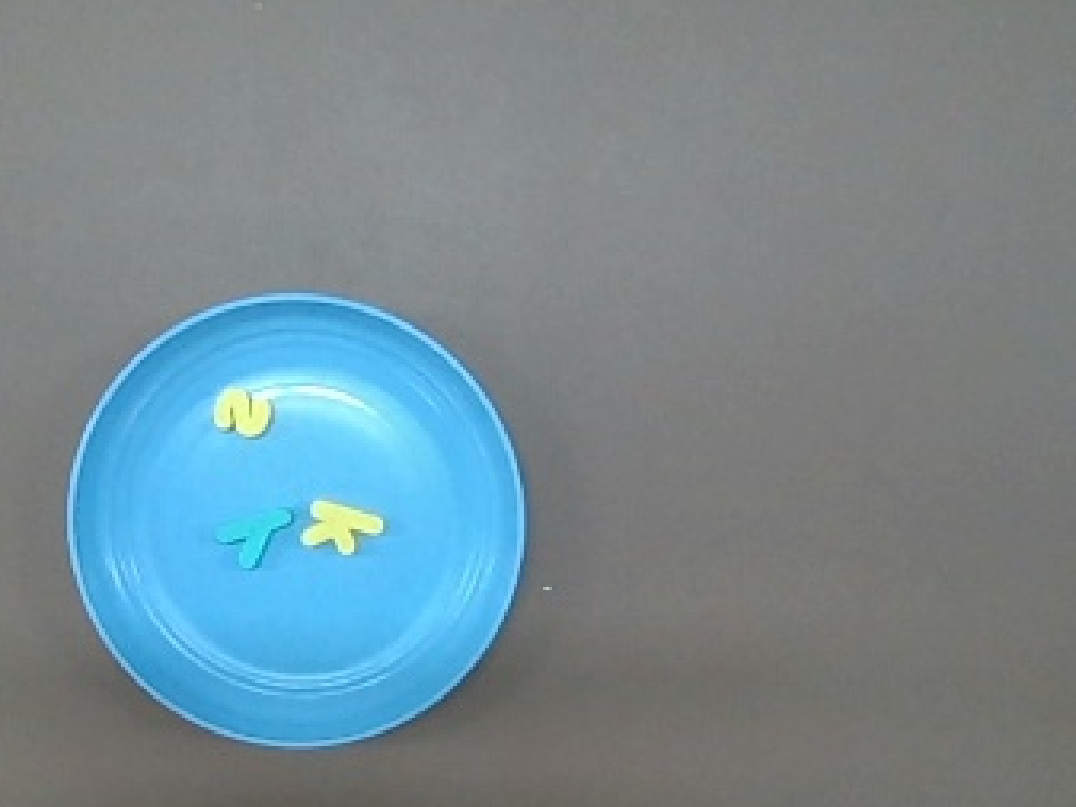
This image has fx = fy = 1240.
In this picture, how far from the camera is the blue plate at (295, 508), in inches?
21.7 inches.

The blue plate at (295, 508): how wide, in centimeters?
19.7 centimeters.

